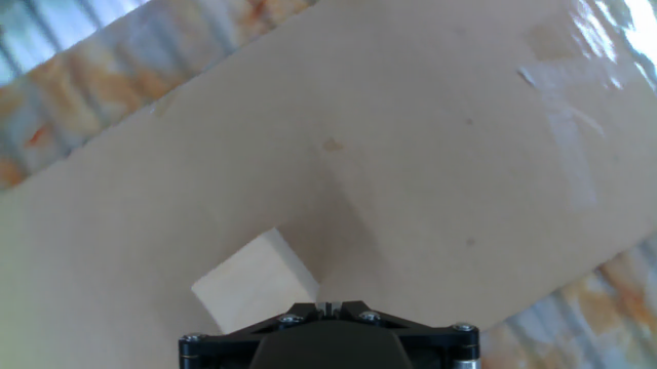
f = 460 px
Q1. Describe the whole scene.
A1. A pale block rests on a flat tan surface that looks like cardboard, with a black gripper at the bottom edge of the view. Clear tape is stuck to the surface at the upper right. Ridged material with orange-brown patches shows beyond the surface at the upper left and lower right.

Q2. What distance separates the spot at pixel (x=182, y=317) from the cube at pixel (x=257, y=287) (centimetres)? Tell me briefly.
A2. Around 10.0 centimeters, point to point.

Q3. How far does the spot at pixel (x=250, y=275) sit from the spot at pixel (x=575, y=178) (centimetres)? Tell me briefly.
A3. About 26.0 centimeters, straight-line.

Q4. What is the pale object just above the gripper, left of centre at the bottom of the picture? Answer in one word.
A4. Block

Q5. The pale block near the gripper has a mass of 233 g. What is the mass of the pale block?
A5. The pale block has a mass of 233 g.

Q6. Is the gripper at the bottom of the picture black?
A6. Yes, it is black.

